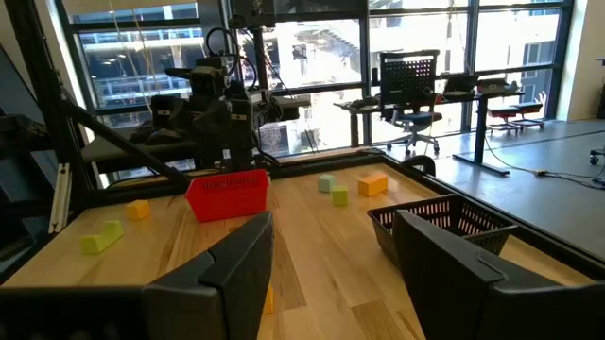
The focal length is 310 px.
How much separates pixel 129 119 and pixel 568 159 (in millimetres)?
4586

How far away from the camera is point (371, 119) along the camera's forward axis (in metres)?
3.692

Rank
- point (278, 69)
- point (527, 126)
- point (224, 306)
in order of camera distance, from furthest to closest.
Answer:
point (527, 126) > point (278, 69) > point (224, 306)

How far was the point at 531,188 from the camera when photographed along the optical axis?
2634mm

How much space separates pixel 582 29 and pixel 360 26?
9.549 feet

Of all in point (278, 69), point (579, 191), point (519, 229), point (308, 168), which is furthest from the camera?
point (278, 69)

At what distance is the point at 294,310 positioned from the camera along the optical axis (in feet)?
1.131

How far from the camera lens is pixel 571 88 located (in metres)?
4.069

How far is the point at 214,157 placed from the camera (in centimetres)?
101.6

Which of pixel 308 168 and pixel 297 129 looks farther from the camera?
pixel 297 129

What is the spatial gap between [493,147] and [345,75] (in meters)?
1.995

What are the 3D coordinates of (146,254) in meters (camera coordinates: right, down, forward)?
(-0.253, 0.131, 0.479)

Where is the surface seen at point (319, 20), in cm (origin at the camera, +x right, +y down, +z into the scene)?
(11.7, -167.5, 340.2)

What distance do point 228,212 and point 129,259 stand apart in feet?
0.582

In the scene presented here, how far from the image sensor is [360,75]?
3.642 metres

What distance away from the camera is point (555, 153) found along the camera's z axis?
334.3 cm

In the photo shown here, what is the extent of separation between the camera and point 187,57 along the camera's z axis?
3.137 m

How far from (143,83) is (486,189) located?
11.349 ft

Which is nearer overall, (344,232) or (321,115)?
(344,232)

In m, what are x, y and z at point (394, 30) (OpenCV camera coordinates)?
(1.017, -1.660, 3.617)

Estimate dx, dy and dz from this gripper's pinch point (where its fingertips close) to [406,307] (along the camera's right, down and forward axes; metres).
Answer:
(0.098, 0.131, 0.228)

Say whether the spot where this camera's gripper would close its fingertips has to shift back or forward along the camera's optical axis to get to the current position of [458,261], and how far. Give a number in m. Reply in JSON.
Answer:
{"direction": "back", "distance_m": 0.041}

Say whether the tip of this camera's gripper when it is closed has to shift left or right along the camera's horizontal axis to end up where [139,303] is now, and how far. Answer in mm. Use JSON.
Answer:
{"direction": "left", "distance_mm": 31}

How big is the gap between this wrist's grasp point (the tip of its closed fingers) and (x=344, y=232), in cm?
39.9

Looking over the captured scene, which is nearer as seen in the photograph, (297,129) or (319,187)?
(319,187)

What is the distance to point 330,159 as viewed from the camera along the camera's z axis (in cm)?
85.1

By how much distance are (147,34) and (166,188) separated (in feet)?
9.661
